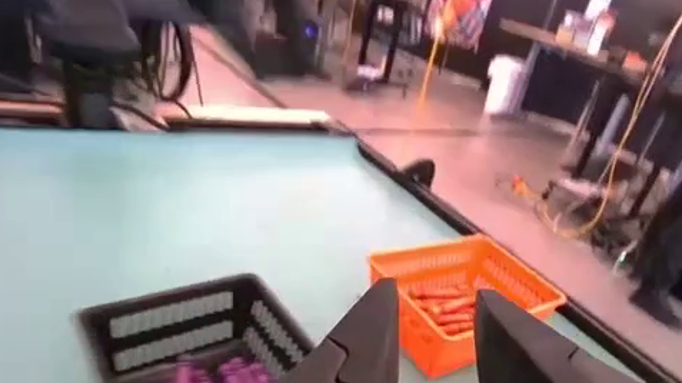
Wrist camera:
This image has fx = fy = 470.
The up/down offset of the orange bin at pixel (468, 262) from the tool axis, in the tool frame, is 14.6 cm down.
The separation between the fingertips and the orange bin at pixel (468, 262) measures 37.8 cm.
